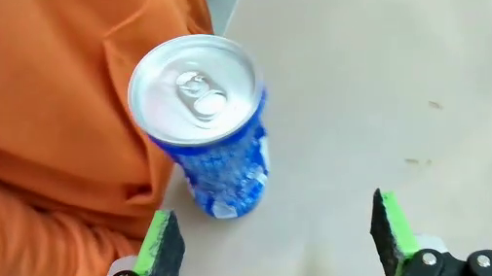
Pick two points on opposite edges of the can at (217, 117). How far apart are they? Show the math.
Actual size ≈ 4.5 cm
Edge pixels: (168, 155), (263, 83)
Apparent size = √((263 − 168)² + (155 − 83)²) = 119 px
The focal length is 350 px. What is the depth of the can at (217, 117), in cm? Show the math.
Depth = focal length × actual size / apparent size = 350 × 4.5 / 119 = 13.2 cm
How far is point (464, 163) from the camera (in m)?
0.25
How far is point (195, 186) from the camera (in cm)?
18.2
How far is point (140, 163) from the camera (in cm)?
24.5
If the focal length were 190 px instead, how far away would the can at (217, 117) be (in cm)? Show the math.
Depth = focal length × actual size / apparent size = 190 × 4.5 / 119 = 7.2 cm
